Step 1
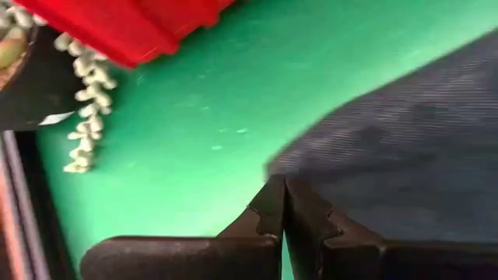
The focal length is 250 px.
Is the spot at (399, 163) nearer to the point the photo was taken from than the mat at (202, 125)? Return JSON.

{"result": true}

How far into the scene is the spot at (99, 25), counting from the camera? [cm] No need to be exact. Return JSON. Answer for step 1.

{"result_cm": 13}

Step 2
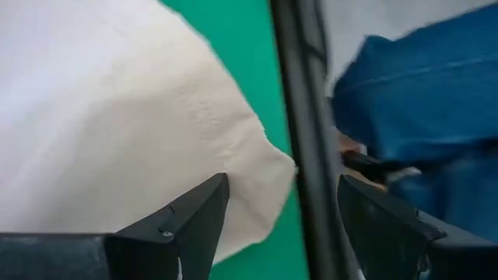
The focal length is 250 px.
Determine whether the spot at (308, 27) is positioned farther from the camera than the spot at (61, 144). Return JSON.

{"result": true}

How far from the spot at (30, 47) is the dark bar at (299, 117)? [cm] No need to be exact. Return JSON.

{"result_cm": 14}

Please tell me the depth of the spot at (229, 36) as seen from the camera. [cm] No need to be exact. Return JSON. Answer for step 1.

{"result_cm": 17}

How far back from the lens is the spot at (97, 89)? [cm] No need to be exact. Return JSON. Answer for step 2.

{"result_cm": 12}

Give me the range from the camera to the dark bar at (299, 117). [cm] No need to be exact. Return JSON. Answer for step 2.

{"result_cm": 13}

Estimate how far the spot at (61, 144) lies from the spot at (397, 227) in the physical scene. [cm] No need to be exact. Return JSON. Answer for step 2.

{"result_cm": 13}

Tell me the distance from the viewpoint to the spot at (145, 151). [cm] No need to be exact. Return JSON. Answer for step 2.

{"result_cm": 12}

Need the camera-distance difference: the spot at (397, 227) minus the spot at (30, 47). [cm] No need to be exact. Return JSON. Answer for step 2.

{"result_cm": -5}

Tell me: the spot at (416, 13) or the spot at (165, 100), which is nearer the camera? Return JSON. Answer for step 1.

{"result": "spot at (416, 13)"}

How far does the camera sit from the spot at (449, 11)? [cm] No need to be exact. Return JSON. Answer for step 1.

{"result_cm": 13}

